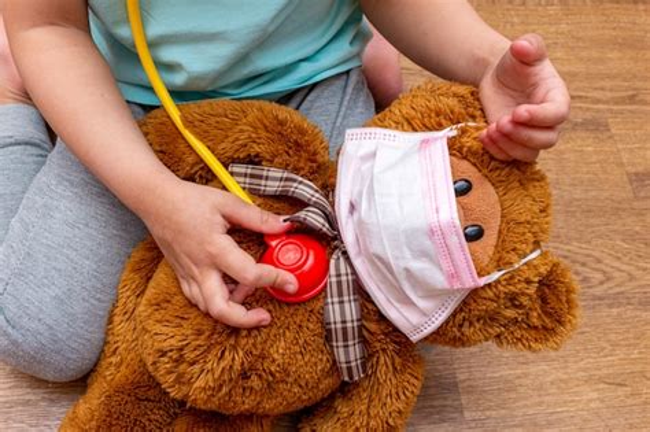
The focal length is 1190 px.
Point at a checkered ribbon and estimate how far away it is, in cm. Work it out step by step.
Location: (339, 262)
Opposite edges: (276, 169), (364, 372)
Size in the image = √((364 − 276)² + (372 − 169)²) = 221 px
Real size ≈ 14.8 cm
Depth = focal length × real size ÷ size in the image = 1190 × 14.8 ÷ 221 = 79.7 cm
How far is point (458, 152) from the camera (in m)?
0.779
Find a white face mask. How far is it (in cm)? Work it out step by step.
Location: (405, 225)
Opposite edges: (375, 129), (435, 327)
Size in the image = √((435 − 375)² + (327 − 129)²) = 207 px
Real size ≈ 13.3 cm
Depth = focal length × real size ÷ size in the image = 1190 × 13.3 ÷ 207 = 76.5 cm
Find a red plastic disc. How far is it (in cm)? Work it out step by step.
Location: (298, 264)
Opposite edges: (280, 235), (316, 294)
Size in the image = √((316 − 280)² + (294 − 235)²) = 69 px
Real size ≈ 4.6 cm
Depth = focal length × real size ÷ size in the image = 1190 × 4.6 ÷ 69 = 79.3 cm
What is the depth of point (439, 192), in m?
0.757
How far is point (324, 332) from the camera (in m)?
0.804
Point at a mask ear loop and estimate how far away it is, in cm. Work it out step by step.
Location: (510, 269)
Opposite edges: (482, 283), (540, 251)
Size in the image = √((540 − 482)² + (283 − 251)²) = 66 px
Real size ≈ 4.3 cm
Depth = focal length × real size ÷ size in the image = 1190 × 4.3 ÷ 66 = 77.5 cm
